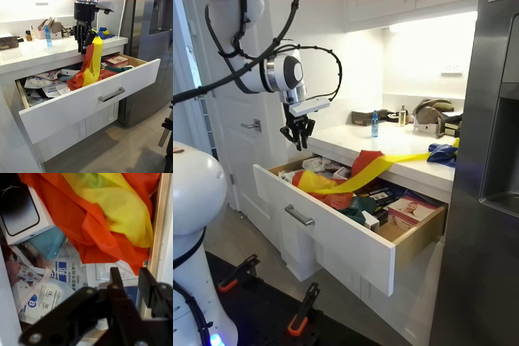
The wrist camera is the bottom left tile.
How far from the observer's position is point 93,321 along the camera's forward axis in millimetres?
122

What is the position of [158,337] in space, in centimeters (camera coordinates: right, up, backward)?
(3.4, -3.7, -8.2)

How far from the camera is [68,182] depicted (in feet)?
0.91

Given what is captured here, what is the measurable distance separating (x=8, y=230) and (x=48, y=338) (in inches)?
11.70

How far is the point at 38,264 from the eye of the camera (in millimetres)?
378

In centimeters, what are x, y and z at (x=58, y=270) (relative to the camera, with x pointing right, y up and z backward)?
(-6.0, -2.3, -38.2)

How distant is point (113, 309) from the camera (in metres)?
0.10

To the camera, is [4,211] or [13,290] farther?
[13,290]

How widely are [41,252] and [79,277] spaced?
0.09m

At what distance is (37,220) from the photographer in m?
0.31

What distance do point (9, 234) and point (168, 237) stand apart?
279 millimetres

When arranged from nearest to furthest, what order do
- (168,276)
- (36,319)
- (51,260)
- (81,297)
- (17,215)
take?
(81,297) → (168,276) → (17,215) → (51,260) → (36,319)

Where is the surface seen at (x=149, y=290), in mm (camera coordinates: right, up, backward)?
(48, -24, -133)

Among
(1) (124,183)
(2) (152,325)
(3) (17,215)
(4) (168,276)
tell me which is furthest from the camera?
(3) (17,215)

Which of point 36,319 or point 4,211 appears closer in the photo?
point 4,211

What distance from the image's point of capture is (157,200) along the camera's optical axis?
283mm

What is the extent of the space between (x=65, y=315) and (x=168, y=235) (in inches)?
9.15

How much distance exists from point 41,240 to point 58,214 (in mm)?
68

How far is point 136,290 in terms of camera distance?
387mm

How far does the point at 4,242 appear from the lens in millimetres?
345

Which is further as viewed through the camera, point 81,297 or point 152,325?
point 81,297

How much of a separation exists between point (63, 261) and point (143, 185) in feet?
0.69

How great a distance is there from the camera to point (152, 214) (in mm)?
309
